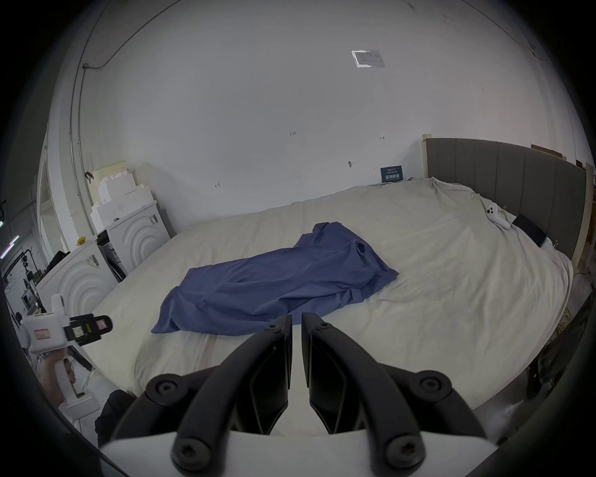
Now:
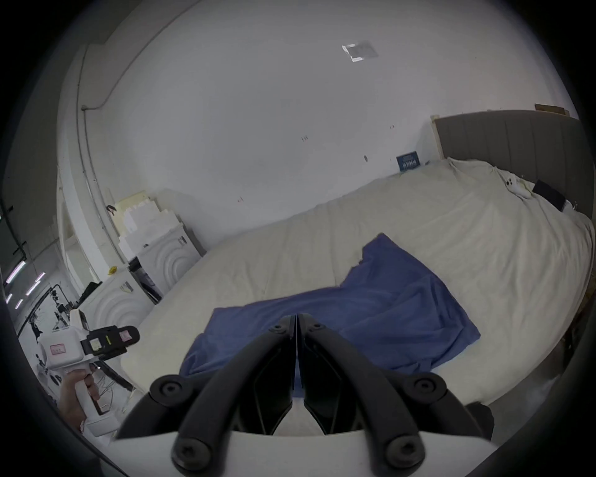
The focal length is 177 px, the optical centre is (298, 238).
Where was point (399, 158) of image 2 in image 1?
[382, 170]
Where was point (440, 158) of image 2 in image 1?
[424, 176]
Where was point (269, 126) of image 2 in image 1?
[260, 116]
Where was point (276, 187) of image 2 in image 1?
[256, 178]
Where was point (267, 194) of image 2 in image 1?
[245, 184]
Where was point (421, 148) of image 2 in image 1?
[407, 164]
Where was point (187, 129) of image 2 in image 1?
[179, 105]
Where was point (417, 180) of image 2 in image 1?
[397, 193]
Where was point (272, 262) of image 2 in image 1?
[239, 253]
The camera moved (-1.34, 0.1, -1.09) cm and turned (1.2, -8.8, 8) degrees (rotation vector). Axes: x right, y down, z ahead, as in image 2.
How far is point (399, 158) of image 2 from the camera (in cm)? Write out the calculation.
Match in image 1: (382, 170)
Lens distortion: too large to triangulate
Depth by eye ≈ 103.8 cm
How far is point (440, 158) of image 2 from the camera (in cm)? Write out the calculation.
Match in image 1: (424, 176)
Lens distortion: too large to triangulate
Depth by eye ≈ 94.3 cm
